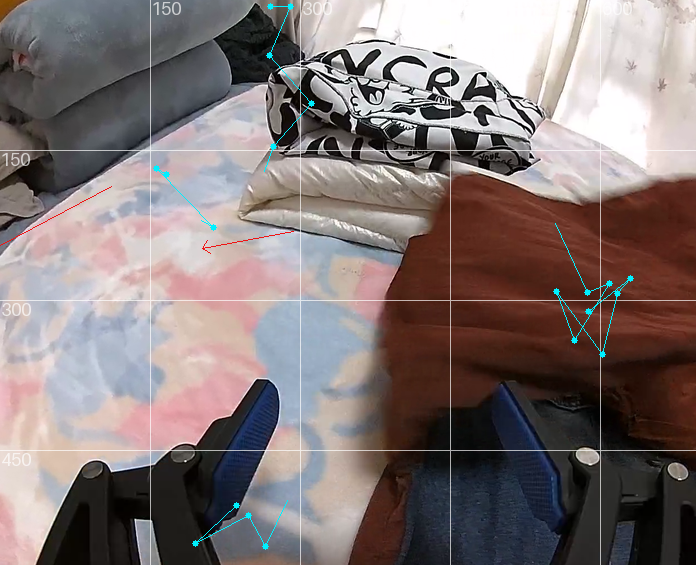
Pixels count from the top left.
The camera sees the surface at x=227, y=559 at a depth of 13.4 cm.
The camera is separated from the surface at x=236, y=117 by 63.1 cm.
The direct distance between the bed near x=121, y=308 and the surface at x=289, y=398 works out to 17.7 cm.
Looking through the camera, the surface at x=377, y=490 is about 17.8 cm away.
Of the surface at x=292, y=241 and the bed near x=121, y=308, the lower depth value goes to the bed near x=121, y=308.
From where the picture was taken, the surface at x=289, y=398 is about 22.6 cm away.
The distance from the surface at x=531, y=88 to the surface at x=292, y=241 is 122.9 cm.
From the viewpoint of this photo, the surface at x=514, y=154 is 27.9 cm away.
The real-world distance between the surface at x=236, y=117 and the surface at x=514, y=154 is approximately 56.9 cm.
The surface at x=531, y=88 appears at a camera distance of 103.0 cm.
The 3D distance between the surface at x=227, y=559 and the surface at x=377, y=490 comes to 9.9 cm.
